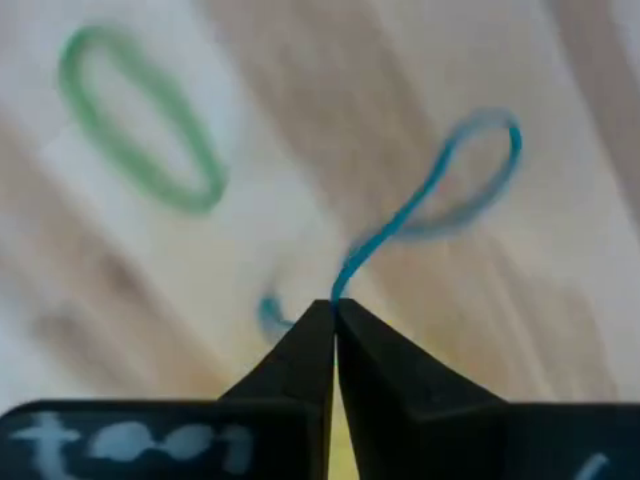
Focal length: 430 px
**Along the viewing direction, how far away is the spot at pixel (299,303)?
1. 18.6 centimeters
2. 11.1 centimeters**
1.

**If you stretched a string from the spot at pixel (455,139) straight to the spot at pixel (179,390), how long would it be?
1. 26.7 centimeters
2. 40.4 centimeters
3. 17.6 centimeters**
3.

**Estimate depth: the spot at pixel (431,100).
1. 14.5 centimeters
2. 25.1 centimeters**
1.

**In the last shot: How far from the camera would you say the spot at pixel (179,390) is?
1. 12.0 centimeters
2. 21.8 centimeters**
2.

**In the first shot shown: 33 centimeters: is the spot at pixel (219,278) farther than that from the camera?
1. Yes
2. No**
2.

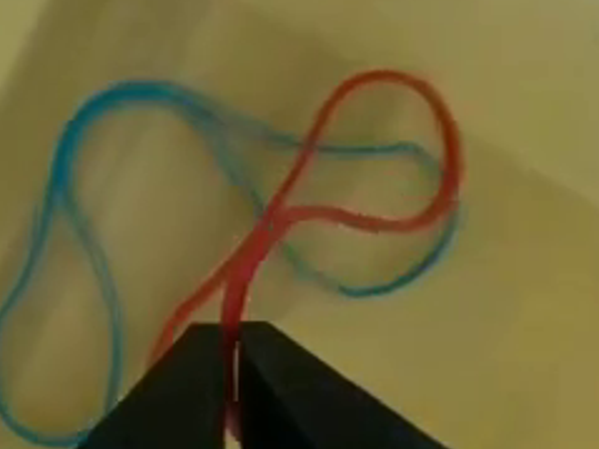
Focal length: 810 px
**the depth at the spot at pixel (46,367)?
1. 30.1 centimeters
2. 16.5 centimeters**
2.

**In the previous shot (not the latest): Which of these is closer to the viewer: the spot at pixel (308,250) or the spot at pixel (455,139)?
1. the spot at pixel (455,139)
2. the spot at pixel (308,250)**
1.

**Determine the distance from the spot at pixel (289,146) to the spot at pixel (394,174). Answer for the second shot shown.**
2.3 centimeters

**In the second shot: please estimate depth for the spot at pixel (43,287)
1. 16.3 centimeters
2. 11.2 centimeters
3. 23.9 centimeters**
1.

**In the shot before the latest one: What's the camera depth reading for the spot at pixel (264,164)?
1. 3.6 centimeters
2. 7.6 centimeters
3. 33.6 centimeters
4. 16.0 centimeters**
4.

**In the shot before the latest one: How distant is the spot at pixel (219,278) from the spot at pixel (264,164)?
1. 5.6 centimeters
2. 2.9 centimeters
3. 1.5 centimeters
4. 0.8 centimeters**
1.

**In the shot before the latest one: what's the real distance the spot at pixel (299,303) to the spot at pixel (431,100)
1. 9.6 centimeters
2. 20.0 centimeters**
1.

